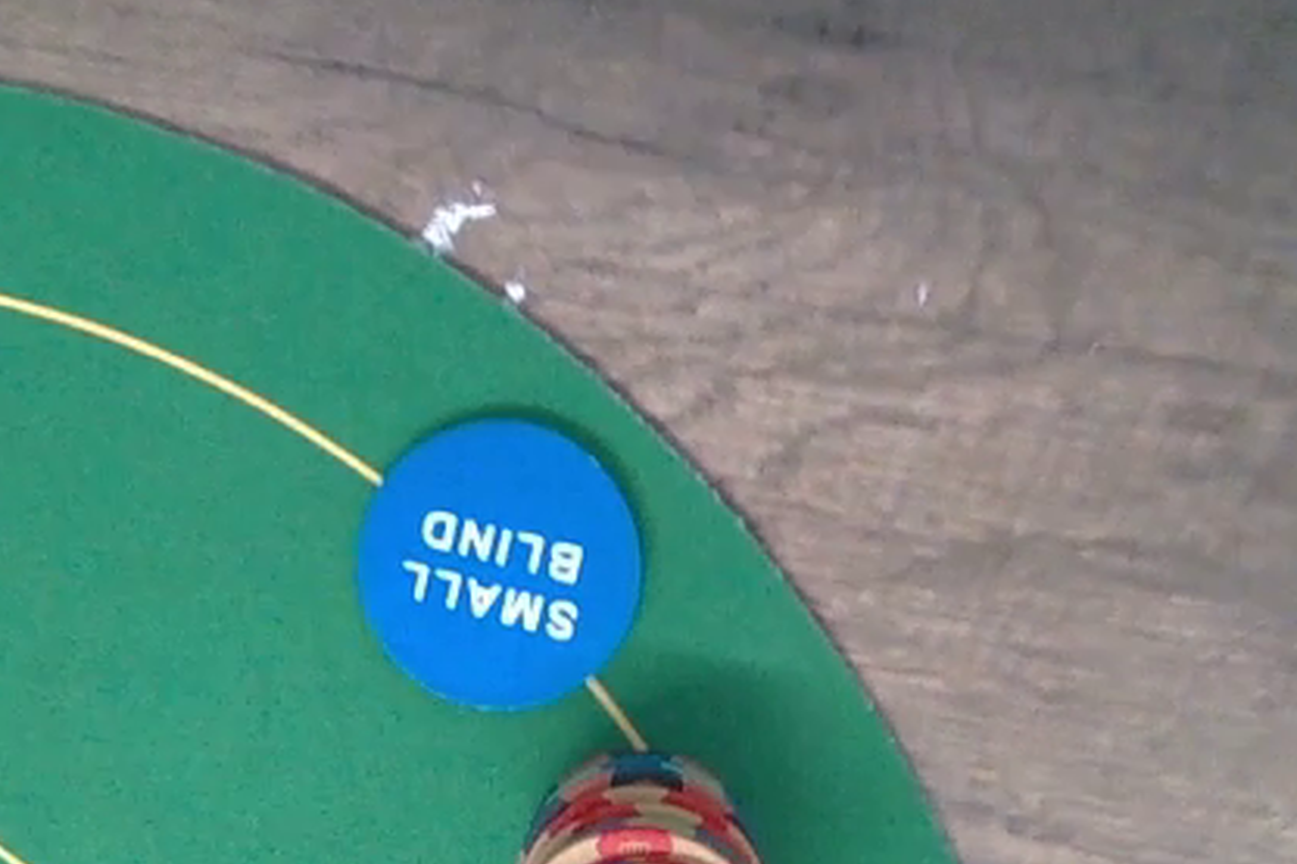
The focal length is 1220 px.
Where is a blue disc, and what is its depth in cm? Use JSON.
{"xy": [500, 550], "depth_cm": 20.8}
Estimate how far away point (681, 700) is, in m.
0.21
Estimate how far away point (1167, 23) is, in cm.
18.9
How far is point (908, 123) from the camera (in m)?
0.20
